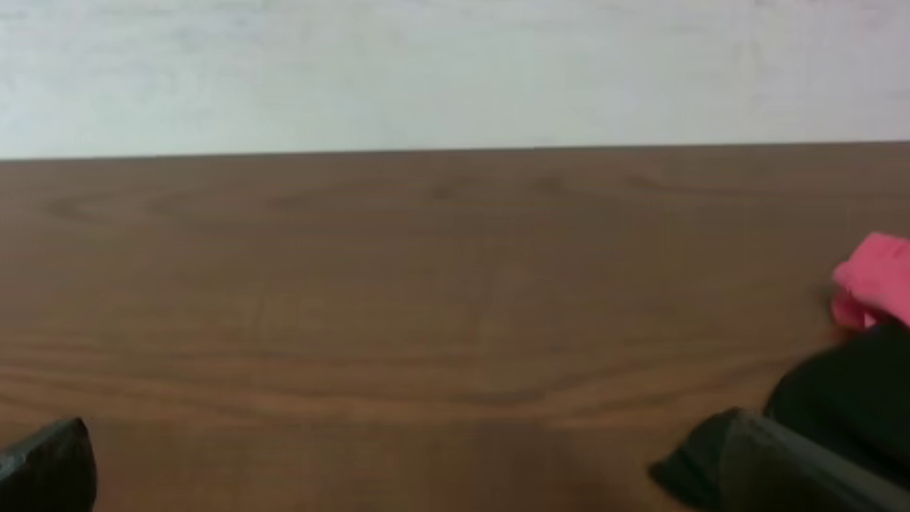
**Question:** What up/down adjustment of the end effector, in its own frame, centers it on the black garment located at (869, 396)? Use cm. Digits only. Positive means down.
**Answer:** 11.6

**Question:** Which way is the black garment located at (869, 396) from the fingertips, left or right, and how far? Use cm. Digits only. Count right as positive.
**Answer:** 21.3

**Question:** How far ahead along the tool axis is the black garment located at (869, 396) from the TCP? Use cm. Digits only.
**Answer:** 16.3

